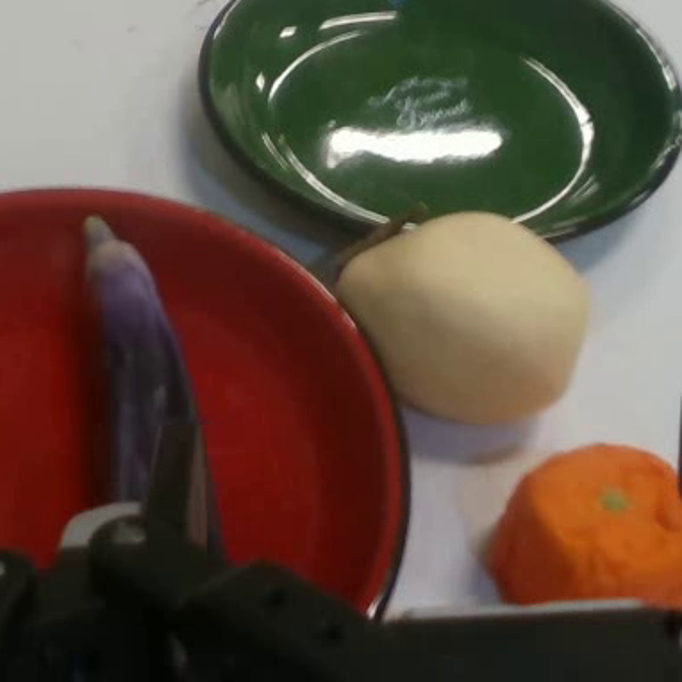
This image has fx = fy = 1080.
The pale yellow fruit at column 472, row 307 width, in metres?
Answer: Close to 0.076 m.
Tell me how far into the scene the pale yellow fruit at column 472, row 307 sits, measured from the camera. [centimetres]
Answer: 37.1 cm or so.
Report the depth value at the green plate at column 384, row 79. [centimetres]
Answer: Around 54.6 cm.
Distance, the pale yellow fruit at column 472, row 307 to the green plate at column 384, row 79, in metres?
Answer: Best guess: 0.205 m.
